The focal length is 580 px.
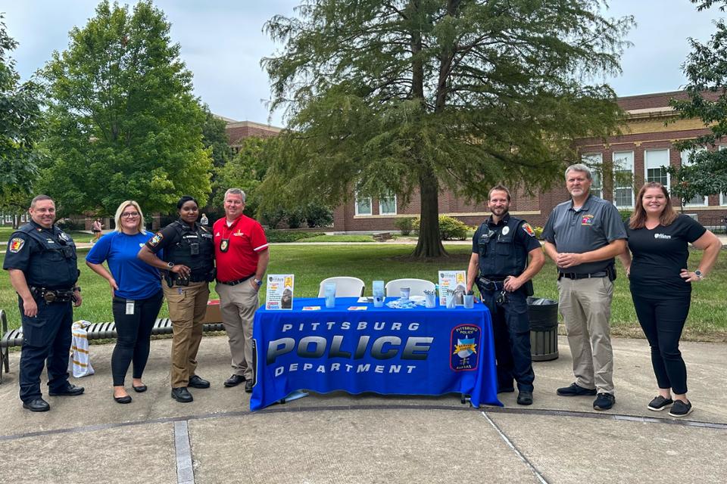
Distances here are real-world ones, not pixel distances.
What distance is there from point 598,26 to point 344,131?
8170 mm

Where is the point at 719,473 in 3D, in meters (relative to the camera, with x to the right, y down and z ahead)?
(2.22, 1.44, 3.60)

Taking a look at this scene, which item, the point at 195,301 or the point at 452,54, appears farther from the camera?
the point at 452,54

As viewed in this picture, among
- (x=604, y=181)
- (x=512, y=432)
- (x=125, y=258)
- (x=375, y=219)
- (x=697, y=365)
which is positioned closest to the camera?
(x=512, y=432)

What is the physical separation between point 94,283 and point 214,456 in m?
11.8

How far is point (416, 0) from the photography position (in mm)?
16781

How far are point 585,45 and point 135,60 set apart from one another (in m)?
19.3

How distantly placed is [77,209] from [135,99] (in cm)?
552

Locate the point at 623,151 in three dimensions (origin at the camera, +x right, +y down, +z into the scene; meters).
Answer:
(15.71, -5.47, 34.91)

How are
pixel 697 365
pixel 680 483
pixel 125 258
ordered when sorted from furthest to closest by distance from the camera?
pixel 697 365
pixel 125 258
pixel 680 483

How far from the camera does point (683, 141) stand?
15.8 meters

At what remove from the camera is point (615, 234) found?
4.69 metres

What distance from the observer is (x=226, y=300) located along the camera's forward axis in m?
5.54

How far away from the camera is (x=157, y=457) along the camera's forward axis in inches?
157

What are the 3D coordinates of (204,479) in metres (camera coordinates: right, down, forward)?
(-1.00, 1.50, 3.66)

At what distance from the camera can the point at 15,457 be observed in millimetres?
4070

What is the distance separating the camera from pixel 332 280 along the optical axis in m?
6.65

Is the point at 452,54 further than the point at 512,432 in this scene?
Yes

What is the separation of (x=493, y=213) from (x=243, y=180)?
1446 inches

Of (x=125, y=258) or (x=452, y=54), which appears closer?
(x=125, y=258)

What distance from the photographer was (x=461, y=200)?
3878cm

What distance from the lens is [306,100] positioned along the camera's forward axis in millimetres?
17062

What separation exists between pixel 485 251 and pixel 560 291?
0.76m
